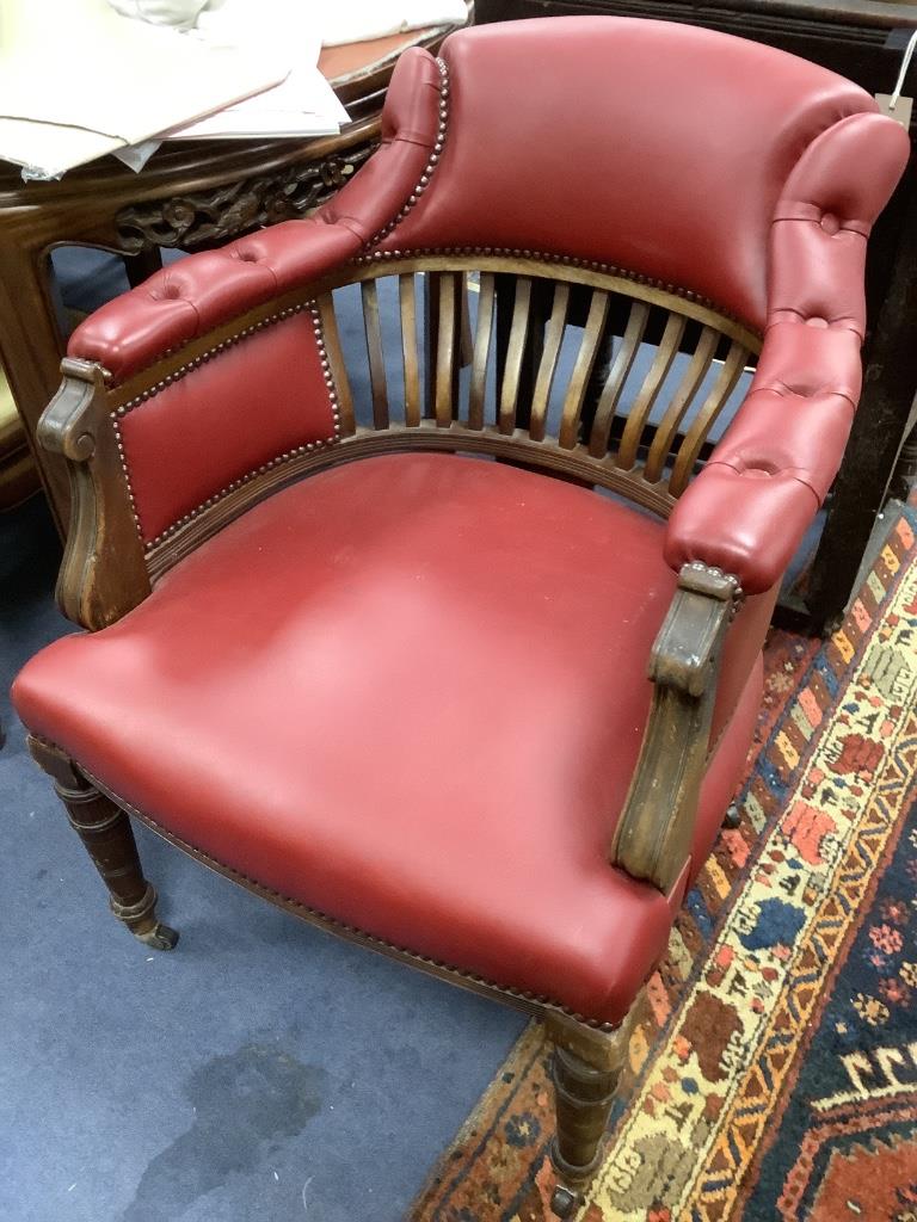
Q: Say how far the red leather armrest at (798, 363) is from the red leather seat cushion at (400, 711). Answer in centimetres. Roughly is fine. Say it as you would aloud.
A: forty-two centimetres
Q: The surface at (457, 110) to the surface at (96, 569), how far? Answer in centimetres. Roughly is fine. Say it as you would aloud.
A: fifty-three centimetres
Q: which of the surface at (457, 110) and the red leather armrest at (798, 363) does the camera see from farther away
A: the surface at (457, 110)
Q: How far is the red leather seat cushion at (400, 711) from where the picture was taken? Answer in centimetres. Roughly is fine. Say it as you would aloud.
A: one hundred twenty-one centimetres
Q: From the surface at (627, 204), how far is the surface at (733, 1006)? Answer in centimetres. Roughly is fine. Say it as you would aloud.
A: seventy-eight centimetres
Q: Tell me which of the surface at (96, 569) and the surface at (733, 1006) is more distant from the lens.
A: the surface at (733, 1006)
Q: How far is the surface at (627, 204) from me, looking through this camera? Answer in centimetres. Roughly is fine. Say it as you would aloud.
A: one hundred thirty-one centimetres
